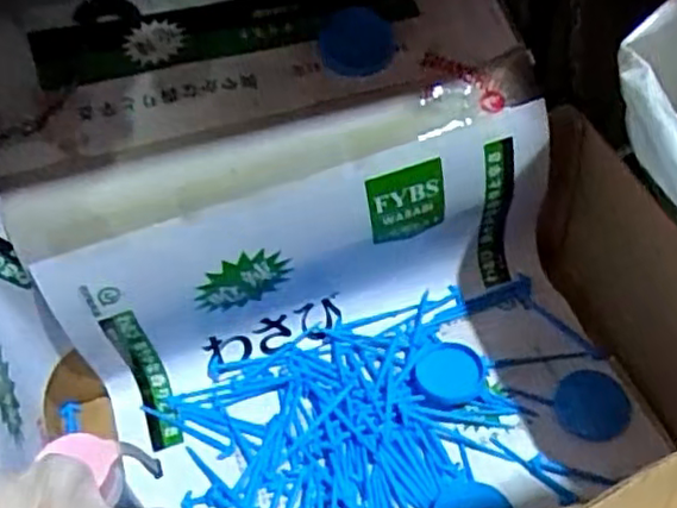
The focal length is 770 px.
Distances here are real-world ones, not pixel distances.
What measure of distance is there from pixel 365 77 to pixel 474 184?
0.173m

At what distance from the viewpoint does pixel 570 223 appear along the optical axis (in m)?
0.958

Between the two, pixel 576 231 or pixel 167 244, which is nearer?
pixel 167 244

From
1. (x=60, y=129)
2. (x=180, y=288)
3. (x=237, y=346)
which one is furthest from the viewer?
(x=237, y=346)

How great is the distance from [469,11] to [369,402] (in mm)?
444

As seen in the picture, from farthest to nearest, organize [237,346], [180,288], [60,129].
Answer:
1. [237,346]
2. [180,288]
3. [60,129]

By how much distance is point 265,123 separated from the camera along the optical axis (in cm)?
75.9

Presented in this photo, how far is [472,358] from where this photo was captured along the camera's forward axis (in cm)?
87.4

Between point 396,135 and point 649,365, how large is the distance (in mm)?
506

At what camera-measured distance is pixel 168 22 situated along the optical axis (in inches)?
29.61

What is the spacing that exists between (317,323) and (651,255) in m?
0.433

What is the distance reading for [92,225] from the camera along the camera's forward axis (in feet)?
2.386

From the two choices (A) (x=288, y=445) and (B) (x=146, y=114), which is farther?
(A) (x=288, y=445)

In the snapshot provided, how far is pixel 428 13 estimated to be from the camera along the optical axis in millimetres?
808

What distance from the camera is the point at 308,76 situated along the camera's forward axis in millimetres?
769

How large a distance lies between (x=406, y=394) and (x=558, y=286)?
28.6 cm

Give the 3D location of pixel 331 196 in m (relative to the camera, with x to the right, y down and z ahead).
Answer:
(-0.007, -0.058, 0.776)

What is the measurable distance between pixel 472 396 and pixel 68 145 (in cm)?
49.2

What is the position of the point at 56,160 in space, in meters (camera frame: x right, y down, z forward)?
(-0.260, -0.087, 0.721)

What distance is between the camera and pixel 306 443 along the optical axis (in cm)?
83.2

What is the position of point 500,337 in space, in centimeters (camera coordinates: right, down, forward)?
(19.4, 10.0, 91.6)

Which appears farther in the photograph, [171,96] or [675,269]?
[675,269]

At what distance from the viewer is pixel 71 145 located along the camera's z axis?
72.2 cm
